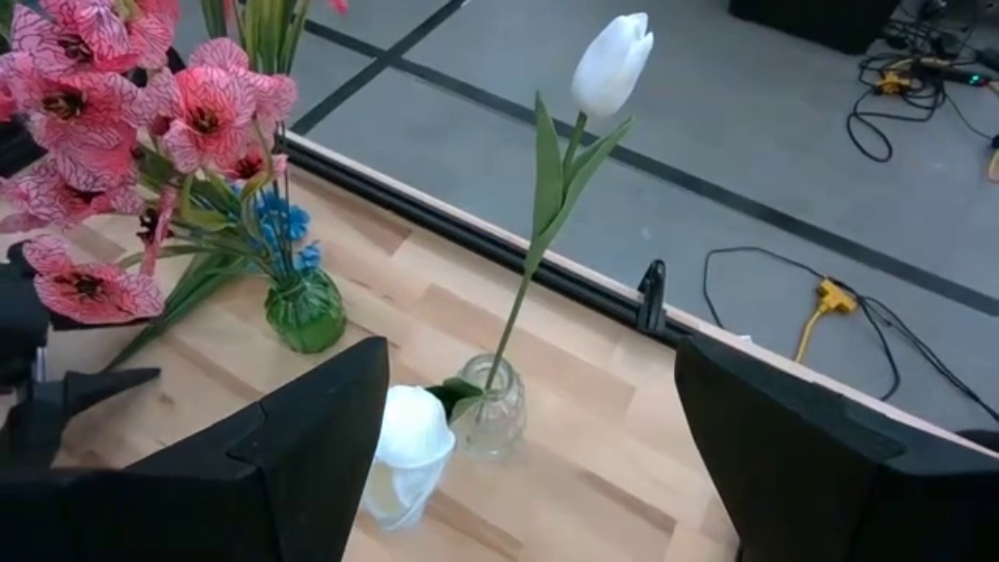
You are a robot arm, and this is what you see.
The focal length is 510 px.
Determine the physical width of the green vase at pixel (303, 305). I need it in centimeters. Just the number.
6.2
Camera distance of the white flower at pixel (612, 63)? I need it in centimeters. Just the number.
21.5
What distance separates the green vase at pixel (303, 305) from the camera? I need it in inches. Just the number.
17.3
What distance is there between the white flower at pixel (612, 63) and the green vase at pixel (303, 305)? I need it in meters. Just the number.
0.332
